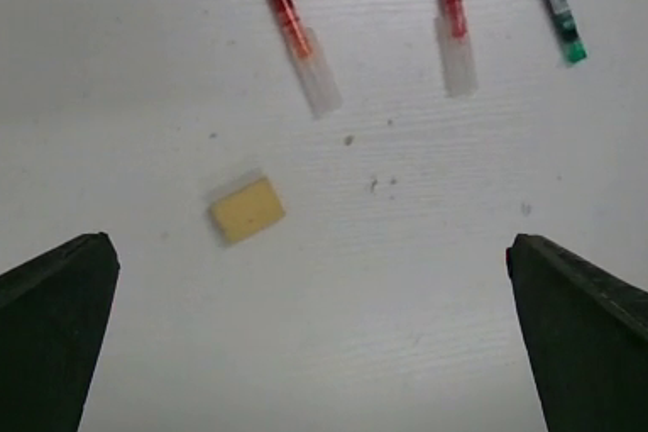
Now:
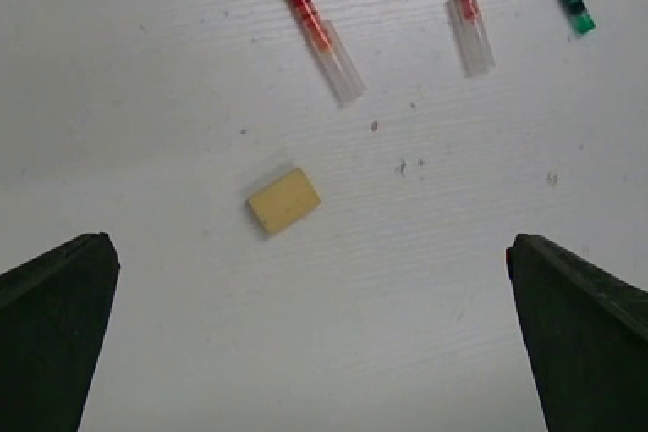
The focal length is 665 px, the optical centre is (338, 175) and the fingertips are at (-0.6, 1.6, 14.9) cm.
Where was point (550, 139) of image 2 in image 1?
[528, 168]
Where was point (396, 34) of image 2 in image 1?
[380, 47]
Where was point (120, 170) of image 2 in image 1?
[84, 164]
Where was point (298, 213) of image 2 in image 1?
[262, 223]
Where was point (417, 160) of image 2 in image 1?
[389, 178]
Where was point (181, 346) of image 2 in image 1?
[133, 347]
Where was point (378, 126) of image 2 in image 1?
[352, 140]
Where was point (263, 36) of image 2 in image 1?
[241, 38]
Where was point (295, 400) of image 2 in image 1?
[244, 409]
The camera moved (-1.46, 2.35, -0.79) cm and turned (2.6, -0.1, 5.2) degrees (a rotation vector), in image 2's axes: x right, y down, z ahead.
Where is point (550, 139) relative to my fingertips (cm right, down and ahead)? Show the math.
Same point in image 1: (528, 168)
Lens distortion: small
Without the rotation = (528, 168) rotated by (-2.6, 0.1, -5.2) degrees = (529, 181)
Disparity in y = 181 - 139 = 42 px
Pixels from centre = 181 - 175 = 6 px
Depth = (focal length * move down - pixels from centre * move ahead) / disparity = (665 * 2.35 - 6 * (-0.79)) / 42 = (1562.75 - (-4.74)) / 42 = 1567.49 / 42 = 37.3 cm
Right of the camera = (x - centre x) * depth / focal length = (550 - 338) * 37.3 / 665 = 11.9 cm
Down from the camera = (y - centre y) * depth / focal length = (139 - 175) * 37.3 / 665 = -2.0 cm
Offset = (right, down, depth) - fingertips = (11.9, -2.0, 37.3) - (-0.6, 1.6, 14.9) = (12.5, -3.6, 22.4) cm
Between the fingers? no
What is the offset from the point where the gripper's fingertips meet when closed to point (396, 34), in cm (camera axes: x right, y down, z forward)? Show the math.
Same point in image 1: (380, 47)
Lens distortion: small
Without the rotation = (380, 47) rotated by (-2.6, 0.1, -5.2) degrees = (371, 75)
Disparity in y = 75 - 34 = 41 px
Pixels from centre = 75 - 175 = -100 px
Depth = (focal length * move down - pixels from centre * move ahead) / disparity = (665 * 2.35 - (-100) * (-0.79)) / 41 = (1562.75 - 79) / 41 = 1483.75 / 41 = 36.2 cm
Right of the camera = (x - centre x) * depth / focal length = (396 - 338) * 36.2 / 665 = 3.2 cm
Down from the camera = (y - centre y) * depth / focal length = (34 - 175) * 36.2 / 665 = -7.7 cm
Offset = (right, down, depth) - fingertips = (3.2, -7.7, 36.2) - (-0.6, 1.6, 14.9) = (3.8, -9.3, 21.3) cm
Between the fingers? no
